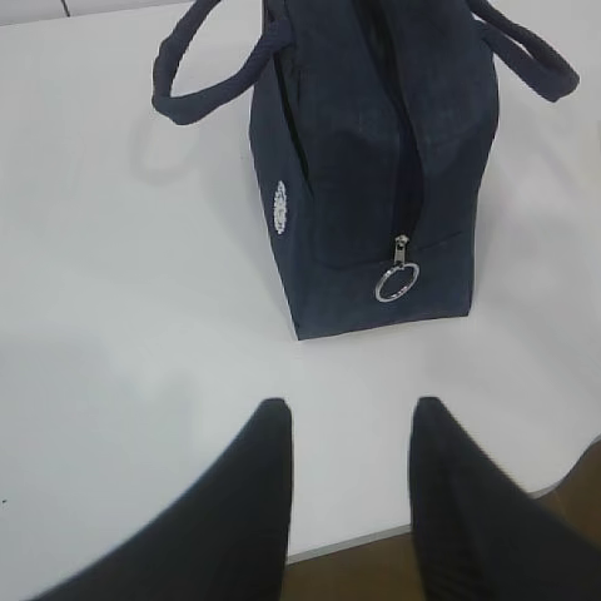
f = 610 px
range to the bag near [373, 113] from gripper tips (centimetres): 21
